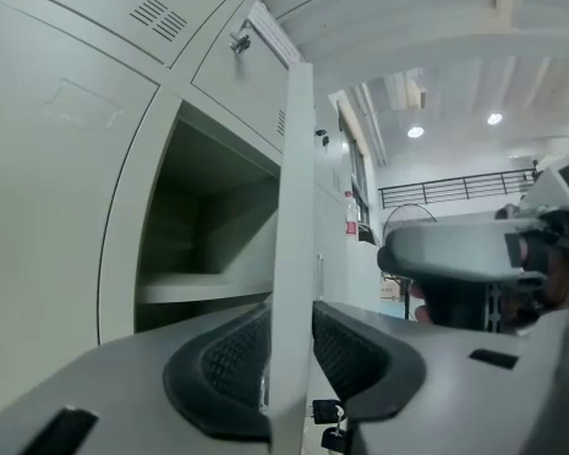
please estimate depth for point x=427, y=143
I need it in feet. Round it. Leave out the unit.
16
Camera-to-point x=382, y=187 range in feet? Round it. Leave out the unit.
20
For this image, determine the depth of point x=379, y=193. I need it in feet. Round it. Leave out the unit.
20
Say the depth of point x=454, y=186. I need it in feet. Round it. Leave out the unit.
15
